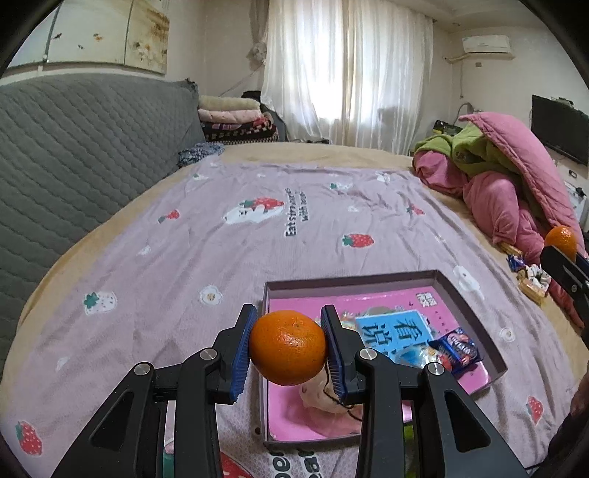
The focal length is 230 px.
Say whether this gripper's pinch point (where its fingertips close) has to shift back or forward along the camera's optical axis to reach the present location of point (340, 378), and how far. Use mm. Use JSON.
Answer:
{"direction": "back", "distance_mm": 62}

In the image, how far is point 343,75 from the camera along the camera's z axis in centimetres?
200.9

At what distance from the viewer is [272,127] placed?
1.82m

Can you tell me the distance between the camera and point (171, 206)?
0.58 meters

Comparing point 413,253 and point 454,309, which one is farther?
point 413,253

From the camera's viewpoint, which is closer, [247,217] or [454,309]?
[454,309]

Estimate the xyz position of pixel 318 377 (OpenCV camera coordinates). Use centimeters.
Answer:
(2.4, 10.7, 17.2)

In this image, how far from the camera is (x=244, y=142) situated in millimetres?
1655

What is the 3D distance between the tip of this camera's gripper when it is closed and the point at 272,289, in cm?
20.9

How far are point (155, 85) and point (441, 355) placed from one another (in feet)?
4.92

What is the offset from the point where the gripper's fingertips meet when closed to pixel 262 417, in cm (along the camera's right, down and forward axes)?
(-2.6, 11.8, 3.9)

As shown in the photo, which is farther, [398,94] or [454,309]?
[398,94]

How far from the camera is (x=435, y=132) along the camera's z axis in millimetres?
2318

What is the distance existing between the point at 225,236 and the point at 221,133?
153.3 cm

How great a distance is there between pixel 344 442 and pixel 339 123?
2.85 meters

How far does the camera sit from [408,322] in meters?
0.29

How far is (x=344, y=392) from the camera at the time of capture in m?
0.06

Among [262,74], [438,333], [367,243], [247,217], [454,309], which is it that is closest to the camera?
[438,333]

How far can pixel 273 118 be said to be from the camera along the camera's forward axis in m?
2.13

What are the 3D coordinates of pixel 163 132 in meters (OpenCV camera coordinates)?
(-0.664, -0.626, 0.933)

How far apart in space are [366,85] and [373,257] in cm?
270.1

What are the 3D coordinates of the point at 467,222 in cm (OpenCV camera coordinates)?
(58.8, -9.9, 58.4)

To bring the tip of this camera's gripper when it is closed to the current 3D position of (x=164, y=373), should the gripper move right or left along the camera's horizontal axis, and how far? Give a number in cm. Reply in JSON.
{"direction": "left", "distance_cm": 4.6}

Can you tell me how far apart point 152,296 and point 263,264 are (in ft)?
0.66

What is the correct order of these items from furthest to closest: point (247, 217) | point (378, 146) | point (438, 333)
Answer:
point (378, 146) > point (247, 217) > point (438, 333)

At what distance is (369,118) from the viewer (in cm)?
233.1

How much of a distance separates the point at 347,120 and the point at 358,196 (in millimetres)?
2232
